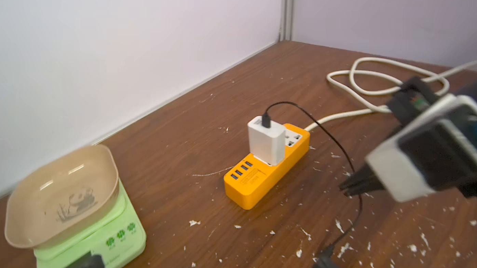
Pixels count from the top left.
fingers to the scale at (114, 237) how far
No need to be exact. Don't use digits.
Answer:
twenty-five centimetres
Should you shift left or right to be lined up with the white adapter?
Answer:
right
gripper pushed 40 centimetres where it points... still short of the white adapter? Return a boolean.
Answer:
false
